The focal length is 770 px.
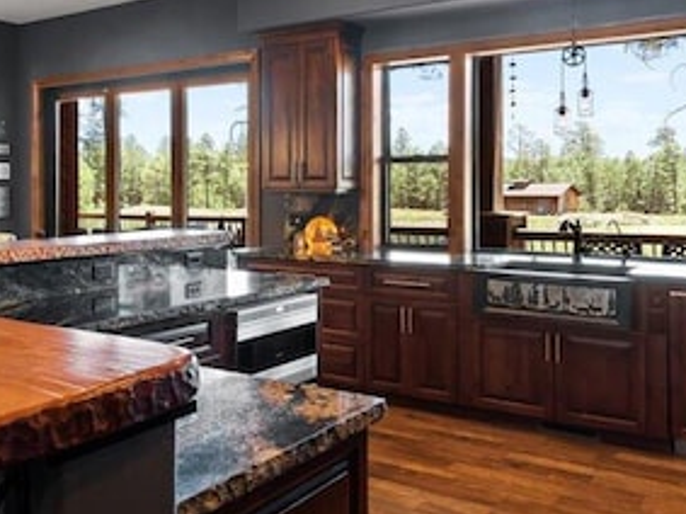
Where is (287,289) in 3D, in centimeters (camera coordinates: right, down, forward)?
(-25, 14, 342)

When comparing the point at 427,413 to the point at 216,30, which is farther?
the point at 216,30

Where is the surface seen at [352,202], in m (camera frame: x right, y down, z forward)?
(0.06, -0.40, 5.50)

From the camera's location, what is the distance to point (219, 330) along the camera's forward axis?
10.3ft

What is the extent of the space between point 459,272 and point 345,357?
0.94 m

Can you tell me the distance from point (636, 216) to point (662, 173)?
1.01 ft

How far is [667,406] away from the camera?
13.2 feet

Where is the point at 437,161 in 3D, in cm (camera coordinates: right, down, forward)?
(64, -67, 527)

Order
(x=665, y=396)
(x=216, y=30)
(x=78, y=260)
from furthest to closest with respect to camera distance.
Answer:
(x=216, y=30) → (x=665, y=396) → (x=78, y=260)

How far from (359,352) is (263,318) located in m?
1.58

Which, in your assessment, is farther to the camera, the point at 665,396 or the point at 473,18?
the point at 473,18

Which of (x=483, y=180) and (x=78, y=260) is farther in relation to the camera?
(x=483, y=180)

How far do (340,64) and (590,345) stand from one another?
2.41 metres

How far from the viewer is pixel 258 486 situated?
47.6 inches

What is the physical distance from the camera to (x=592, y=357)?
164 inches

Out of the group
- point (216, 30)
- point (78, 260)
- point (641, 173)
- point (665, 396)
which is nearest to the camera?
point (78, 260)

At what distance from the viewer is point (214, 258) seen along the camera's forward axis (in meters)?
4.05

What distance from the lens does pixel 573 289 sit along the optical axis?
416 centimetres

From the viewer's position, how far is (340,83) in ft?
16.8

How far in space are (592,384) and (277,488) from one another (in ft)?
10.5

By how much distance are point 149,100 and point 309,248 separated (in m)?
2.38

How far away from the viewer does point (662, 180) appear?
4.72 metres

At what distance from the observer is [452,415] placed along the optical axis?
464 centimetres
